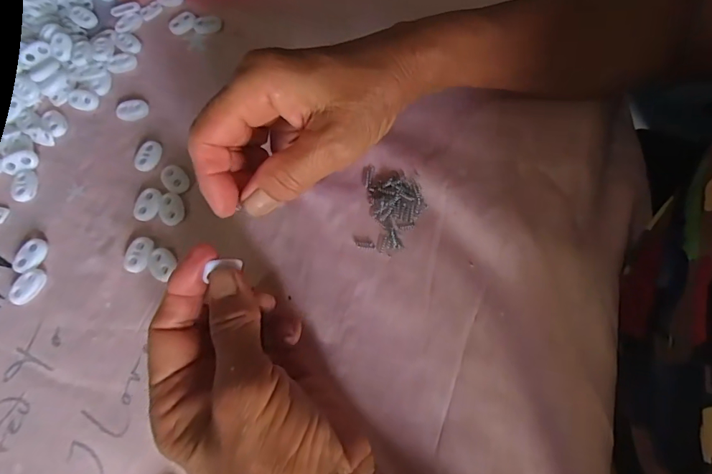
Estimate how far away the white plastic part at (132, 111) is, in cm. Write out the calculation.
Edge pixels: (115, 110), (149, 110)
Real size ≈ 2.5 cm
Size in pixels = 149 − 115 = 34 px
Focal length ≈ 440 px
Distance from the camera = focal length × real size / size in pixels = 440 × 2.5 / 34 = 32.4 cm
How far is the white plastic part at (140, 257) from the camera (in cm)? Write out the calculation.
Edge pixels: (145, 236), (131, 273)
Real size ≈ 2.5 cm
Size in pixels = √((145 − 131)² + (273 − 236)²) = 40 px
Distance from the camera = focal length × real size / size in pixels = 440 × 2.5 / 40 = 27.5 cm
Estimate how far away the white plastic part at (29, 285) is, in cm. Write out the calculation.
Edge pixels: (42, 269), (12, 304)
Real size ≈ 2.9 cm
Size in pixels = √((42 − 12)² + (304 − 269)²) = 46 px
Distance from the camera = focal length × real size / size in pixels = 440 × 2.9 / 46 = 27.7 cm
